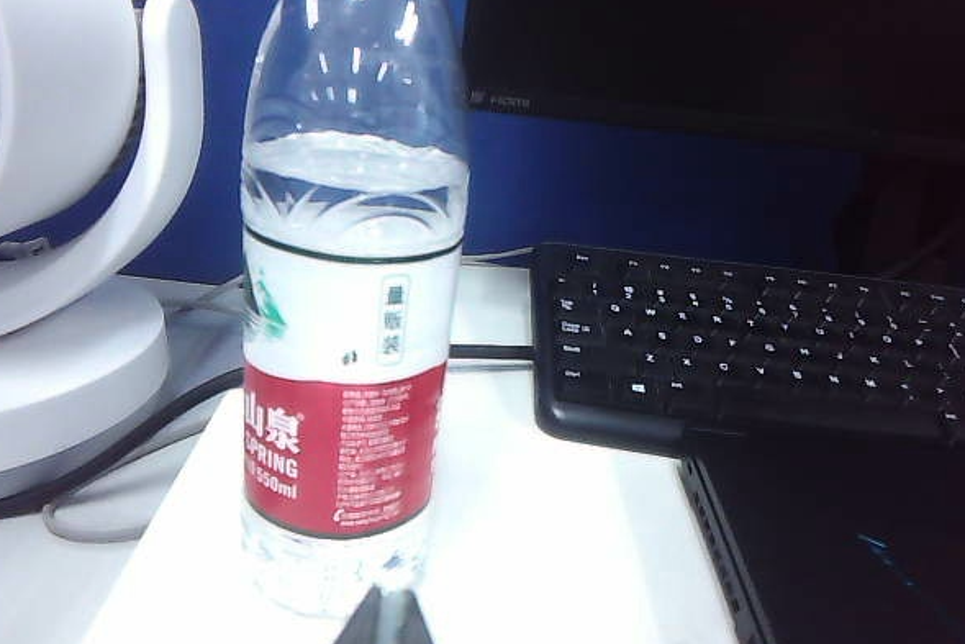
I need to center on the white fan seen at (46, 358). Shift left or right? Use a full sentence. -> To reach the white fan seen at (46, 358), the hand has to go left.
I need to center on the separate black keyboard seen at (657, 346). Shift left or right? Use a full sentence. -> To reach the separate black keyboard seen at (657, 346), the hand has to go right.
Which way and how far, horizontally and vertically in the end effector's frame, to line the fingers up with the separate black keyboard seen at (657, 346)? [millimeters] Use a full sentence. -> In the gripper's frame, pointing the fingers straight at the separate black keyboard seen at (657, 346) calls for a shift of 108 millimeters to the right and 130 millimeters down.
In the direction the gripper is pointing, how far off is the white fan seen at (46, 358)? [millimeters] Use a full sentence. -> Ignoring sideways offset, the white fan seen at (46, 358) is ahead of the fingertips along the approach axis by 230 millimeters.
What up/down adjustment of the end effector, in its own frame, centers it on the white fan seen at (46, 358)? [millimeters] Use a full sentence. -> The up/down offset of the white fan seen at (46, 358) from the tool axis, in the gripper's frame, is 117 millimeters down.
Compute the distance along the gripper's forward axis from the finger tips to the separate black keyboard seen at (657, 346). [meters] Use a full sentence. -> In the pointing direction, the distance still to close between the jaws and the separate black keyboard seen at (657, 346) is 0.263 meters.
